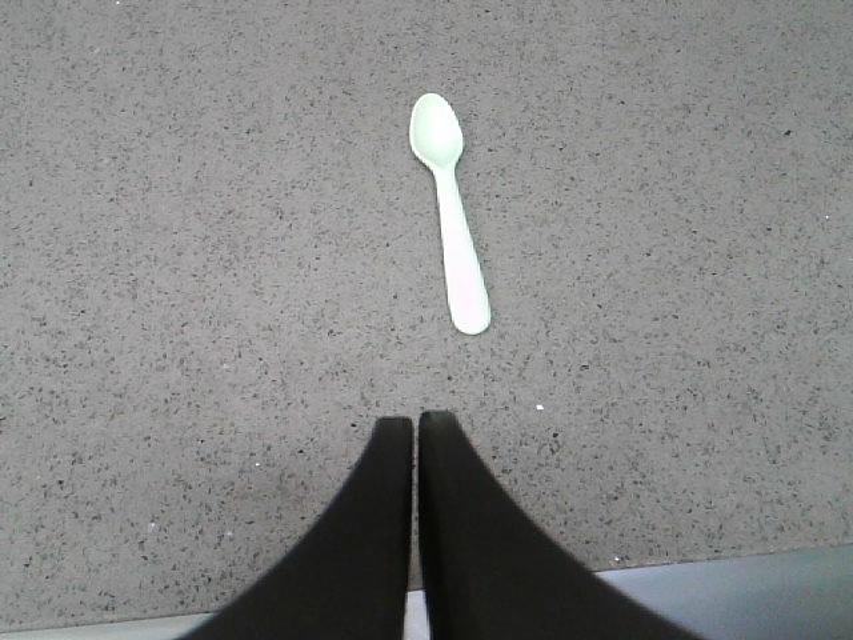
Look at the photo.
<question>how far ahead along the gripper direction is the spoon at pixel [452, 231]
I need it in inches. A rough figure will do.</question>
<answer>Roughly 10 in</answer>
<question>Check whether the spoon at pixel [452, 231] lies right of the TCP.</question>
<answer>Yes</answer>
